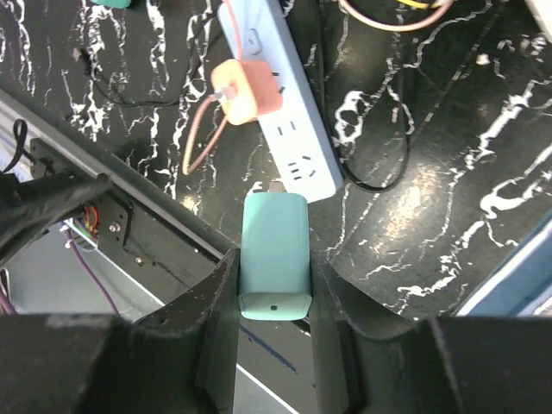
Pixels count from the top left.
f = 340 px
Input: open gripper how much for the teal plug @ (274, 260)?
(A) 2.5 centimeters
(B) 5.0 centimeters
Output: (A) 2.5 centimeters
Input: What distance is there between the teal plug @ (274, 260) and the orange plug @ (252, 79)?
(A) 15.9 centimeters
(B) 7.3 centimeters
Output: (A) 15.9 centimeters
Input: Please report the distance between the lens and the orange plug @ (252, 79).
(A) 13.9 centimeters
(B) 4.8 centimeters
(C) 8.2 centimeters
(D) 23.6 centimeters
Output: (D) 23.6 centimeters
